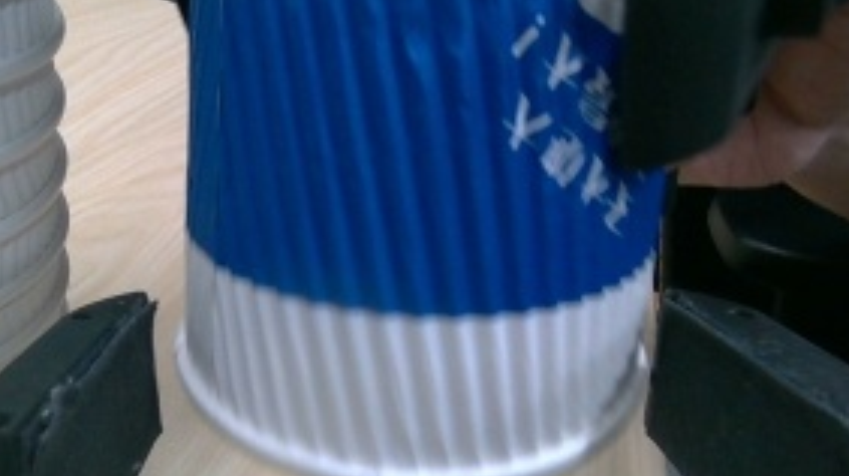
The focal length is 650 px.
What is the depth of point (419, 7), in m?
0.062
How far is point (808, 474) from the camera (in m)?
0.067
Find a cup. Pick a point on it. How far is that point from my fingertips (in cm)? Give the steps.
Where the fingertips would meet: at (399, 323), depth ≈ 11.2 cm
Cup: at (422, 224), depth ≈ 7.0 cm
Ahead = object depth − fingertip depth = 7.0 − 11.2 = -4.2 cm
Right of the fingertips ≈ -0.2 cm
Down from the fingertips ≈ -1.3 cm
Total distance = √(ahead² + right² + down²) = √((-4.2)² + (-0.2)² + (-1.3)²) = 4.4 cm
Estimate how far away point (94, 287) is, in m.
0.247
